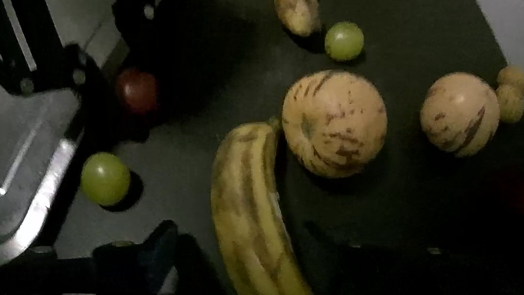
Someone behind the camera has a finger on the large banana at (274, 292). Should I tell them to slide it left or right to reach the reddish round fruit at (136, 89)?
Left.
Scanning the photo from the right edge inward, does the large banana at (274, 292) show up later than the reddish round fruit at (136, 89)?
No.
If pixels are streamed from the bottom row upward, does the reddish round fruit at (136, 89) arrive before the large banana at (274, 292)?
No.
